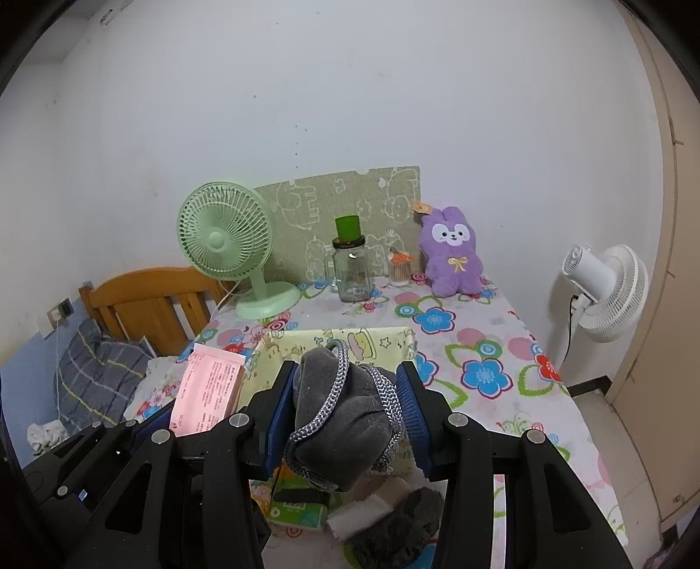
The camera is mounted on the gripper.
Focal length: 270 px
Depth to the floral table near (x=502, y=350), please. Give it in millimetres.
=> 390
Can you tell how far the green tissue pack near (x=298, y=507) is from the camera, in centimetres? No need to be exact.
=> 20
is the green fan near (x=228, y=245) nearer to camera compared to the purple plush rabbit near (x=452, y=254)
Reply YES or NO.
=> YES
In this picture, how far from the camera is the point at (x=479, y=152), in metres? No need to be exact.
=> 0.55
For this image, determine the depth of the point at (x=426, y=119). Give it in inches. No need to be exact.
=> 21
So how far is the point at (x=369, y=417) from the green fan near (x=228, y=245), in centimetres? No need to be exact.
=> 48
